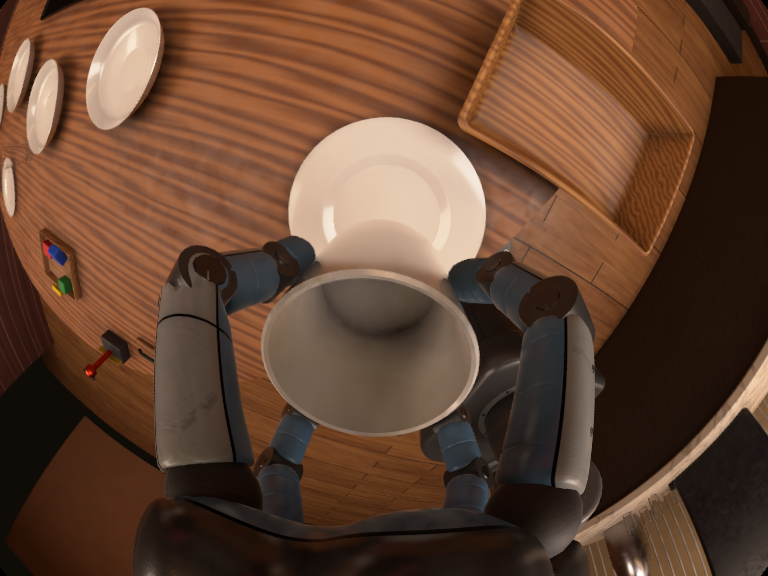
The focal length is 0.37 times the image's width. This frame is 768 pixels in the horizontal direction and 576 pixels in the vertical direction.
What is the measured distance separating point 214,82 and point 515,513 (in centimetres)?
49.1

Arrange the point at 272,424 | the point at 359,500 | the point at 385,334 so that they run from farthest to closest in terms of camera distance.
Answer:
the point at 359,500, the point at 272,424, the point at 385,334

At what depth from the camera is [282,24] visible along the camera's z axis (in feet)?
0.817

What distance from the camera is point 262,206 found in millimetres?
366

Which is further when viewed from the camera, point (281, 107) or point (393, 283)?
point (281, 107)

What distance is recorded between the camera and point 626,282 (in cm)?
117.4

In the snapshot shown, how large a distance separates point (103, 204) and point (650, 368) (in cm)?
209.1

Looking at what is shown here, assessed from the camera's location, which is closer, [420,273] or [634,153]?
[420,273]

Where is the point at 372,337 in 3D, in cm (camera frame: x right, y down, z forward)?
(-0.8, 3.2, 18.5)

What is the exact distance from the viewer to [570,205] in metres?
1.039

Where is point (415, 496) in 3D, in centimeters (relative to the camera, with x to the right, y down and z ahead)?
(30.0, 198.7, 221.3)

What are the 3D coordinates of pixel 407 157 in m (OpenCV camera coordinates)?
(0.028, -0.158, 0.321)

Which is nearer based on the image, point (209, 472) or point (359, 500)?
point (209, 472)

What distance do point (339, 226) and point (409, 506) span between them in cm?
307.7

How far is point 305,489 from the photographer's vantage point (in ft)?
7.471

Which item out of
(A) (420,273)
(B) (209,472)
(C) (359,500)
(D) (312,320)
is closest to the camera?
(B) (209,472)

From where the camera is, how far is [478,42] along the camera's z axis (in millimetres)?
255

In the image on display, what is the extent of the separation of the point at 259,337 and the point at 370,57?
0.467 m

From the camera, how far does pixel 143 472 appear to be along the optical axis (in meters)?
2.650

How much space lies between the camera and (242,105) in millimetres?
302

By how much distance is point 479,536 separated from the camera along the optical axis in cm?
2.1

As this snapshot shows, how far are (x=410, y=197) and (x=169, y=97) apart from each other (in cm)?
41.7

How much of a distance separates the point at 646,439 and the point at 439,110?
5.223ft
